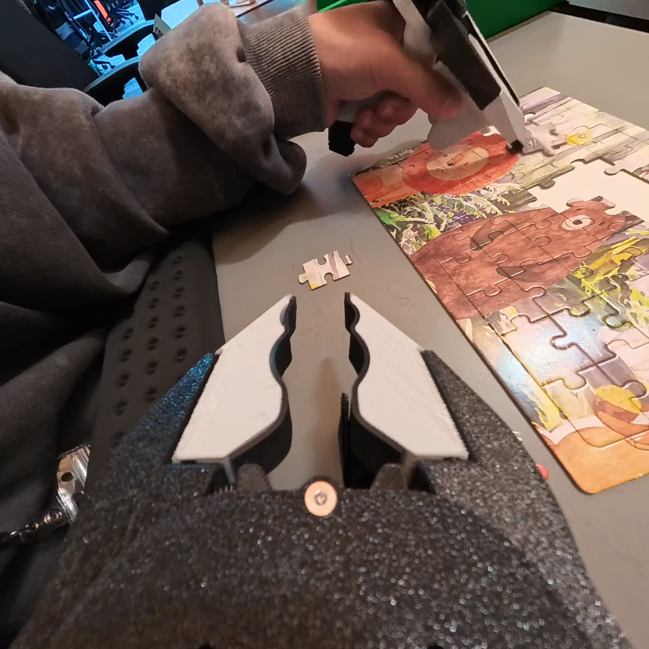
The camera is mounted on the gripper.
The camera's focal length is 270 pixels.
[request] Compare the spot at pixel column 98, row 386 with the spot at pixel column 471, row 78: which one is closer to the camera?
[reply] the spot at pixel column 471, row 78
[request] Estimate the true distance between the spot at pixel column 511, row 344 and the spot at pixel column 575, row 9.
[reply] ~49.5cm
[request] Based on this photo, what's the distance between the spot at pixel column 471, row 78 and the spot at pixel column 290, row 393?
[reply] ~24.4cm
[request] how far away is the spot at pixel column 511, row 344 from the camera in this shot
[reply] ~16.5cm
[request] Find the depth of the spot at pixel column 575, row 9.
[reply] ~34.6cm
[request] What's the distance to the spot at pixel column 57, row 451 from the camera position?
[reply] ~18.5cm
[request] Tell me if the spot at pixel column 290, row 393 is nearer to the camera than 30cm. Answer yes or no.
[reply] yes
[request] Estimate depth: the spot at pixel column 196, row 353.
[reply] ~19.9cm
